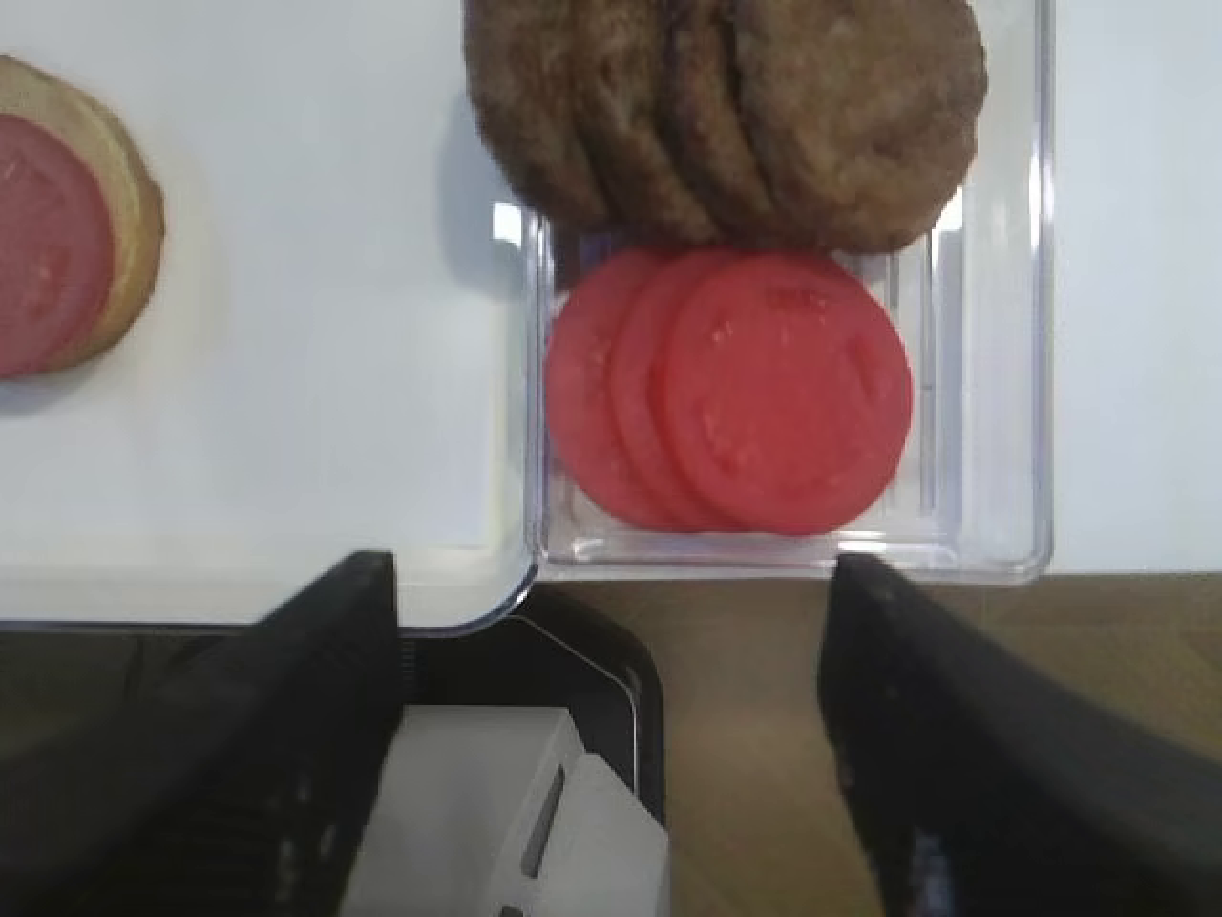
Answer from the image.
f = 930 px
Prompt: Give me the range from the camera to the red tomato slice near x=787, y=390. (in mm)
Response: 252 millimetres

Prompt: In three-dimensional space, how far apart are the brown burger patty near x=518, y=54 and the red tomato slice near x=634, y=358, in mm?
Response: 76 millimetres

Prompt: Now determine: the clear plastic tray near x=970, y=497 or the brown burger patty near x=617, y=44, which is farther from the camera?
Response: the clear plastic tray

